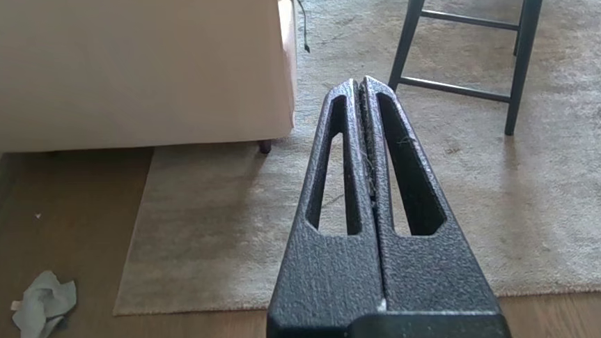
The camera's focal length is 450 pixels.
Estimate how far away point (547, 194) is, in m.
1.19
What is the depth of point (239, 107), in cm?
107.6
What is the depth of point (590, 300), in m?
1.02
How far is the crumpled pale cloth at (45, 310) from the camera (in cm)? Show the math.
Physical size ≈ 11.0 cm
Endpoints: (24, 292), (60, 322)
Size in pixels = sqrt((60 - 24)^2 + (322 - 292)^2) = 47 px
Depth = focal length * physical size / size in pixels = 450 * 11.0 / 47 = 105.3 cm
